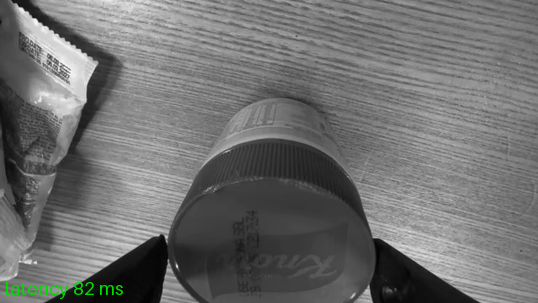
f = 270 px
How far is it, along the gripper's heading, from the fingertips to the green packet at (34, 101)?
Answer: 7.1 cm
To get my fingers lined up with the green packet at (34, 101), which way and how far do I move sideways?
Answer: 12.6 cm to the left
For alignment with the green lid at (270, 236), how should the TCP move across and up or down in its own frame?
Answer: 0.1 cm to the right, 1.5 cm up
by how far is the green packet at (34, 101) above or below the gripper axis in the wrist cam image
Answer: 3.5 cm up
